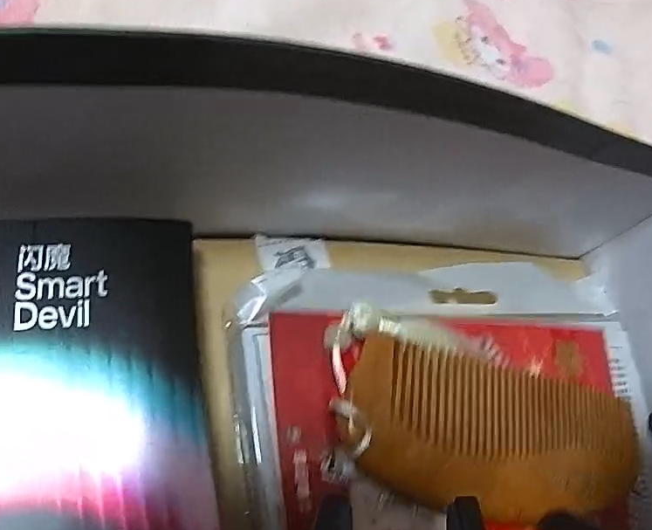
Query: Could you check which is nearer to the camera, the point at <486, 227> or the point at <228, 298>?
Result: The point at <228, 298>.
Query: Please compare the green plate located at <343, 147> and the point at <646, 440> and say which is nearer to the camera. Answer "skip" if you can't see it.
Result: skip
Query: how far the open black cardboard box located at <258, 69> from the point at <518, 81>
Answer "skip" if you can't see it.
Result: 10.4 inches.
